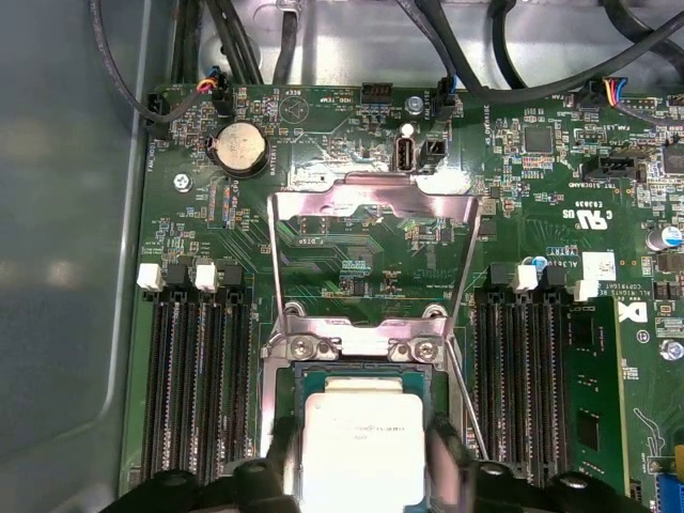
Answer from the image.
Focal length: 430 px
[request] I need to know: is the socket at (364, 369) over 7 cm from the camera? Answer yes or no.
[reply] Yes.
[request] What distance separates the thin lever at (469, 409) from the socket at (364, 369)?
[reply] 4.0 cm.
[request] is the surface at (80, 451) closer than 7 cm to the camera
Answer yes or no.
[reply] No.
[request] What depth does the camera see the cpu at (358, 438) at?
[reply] 15.0 cm.
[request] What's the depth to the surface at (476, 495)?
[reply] 9.5 cm.
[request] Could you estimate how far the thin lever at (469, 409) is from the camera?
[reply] 15.3 cm.
